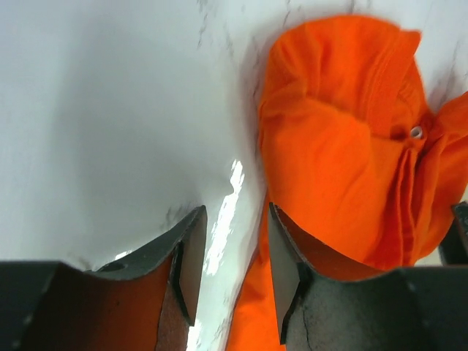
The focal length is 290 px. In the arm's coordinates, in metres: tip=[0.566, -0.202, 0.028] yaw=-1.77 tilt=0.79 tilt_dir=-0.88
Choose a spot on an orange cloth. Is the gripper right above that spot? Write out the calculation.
Orange cloth: pixel (373, 189)
Spot straight below the gripper: (225, 206)
Offset right in the image ~ 0.110 m
Offset up in the image ~ -0.006 m (measured parallel to the ground, though from here the point appears above the landing spot)
Image right, in the arm's axes = (cos(yaw), sin(yaw)) = (cos(-1.77), sin(-1.77)) = (-0.198, -0.980)
Image up, in the arm's axes = (-sin(yaw), cos(yaw)) = (0.980, -0.198)
Move = offset right * image right + offset up * image up = 0.110 * (-0.198, -0.980) + (-0.006) * (0.980, -0.198) = (-0.028, -0.107) m
Target = tip + move = (0.566, -0.202) + (-0.028, -0.107) = (0.538, -0.309) m
Distance to move = sqrt((-0.028)**2 + (-0.107)**2) = 0.111 m
Lined up (within 0.02 m)? 0.111 >= 0.02, so no
